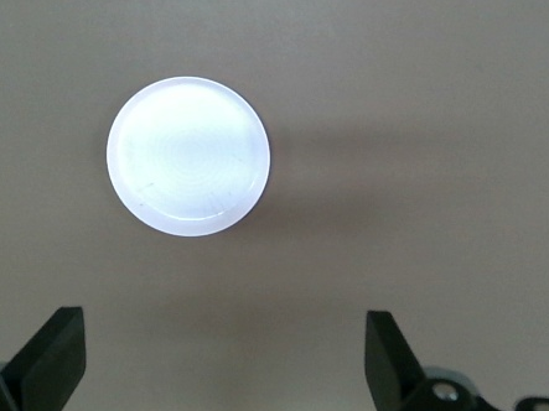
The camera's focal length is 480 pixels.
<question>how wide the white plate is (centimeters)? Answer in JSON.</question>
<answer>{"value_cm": 18.5}</answer>
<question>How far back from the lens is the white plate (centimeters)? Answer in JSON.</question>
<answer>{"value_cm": 55.8}</answer>
